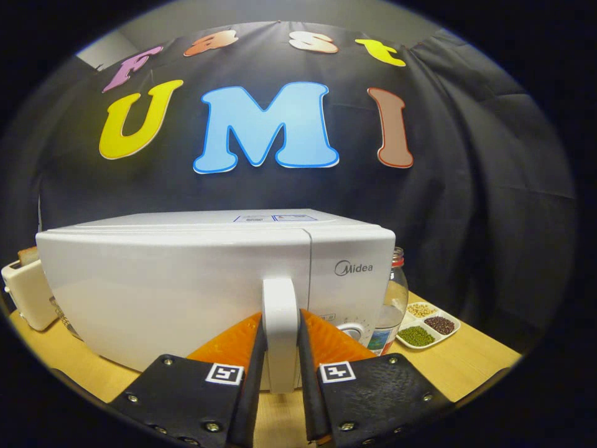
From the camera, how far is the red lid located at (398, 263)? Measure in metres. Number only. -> 0.20
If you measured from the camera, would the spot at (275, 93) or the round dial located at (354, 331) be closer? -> round dial located at (354, 331)
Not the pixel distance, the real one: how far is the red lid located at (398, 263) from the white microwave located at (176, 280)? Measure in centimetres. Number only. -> 21
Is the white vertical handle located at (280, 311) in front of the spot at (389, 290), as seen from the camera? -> Yes
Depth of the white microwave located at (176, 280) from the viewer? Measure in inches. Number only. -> 5
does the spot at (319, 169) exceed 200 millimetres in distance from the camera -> Yes
